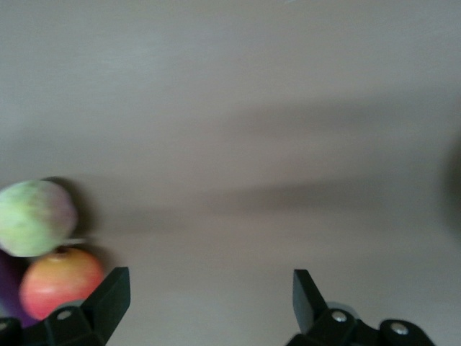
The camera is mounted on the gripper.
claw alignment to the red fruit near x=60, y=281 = Left 17.3 centimeters, then down 7.1 centimeters
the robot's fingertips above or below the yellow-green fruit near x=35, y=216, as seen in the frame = Below
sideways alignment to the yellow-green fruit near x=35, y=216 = Left 18.3 centimeters
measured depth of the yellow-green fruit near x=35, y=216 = 27.4 centimeters
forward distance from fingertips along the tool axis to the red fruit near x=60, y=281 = 12.8 centimeters
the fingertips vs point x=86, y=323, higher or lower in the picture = Higher
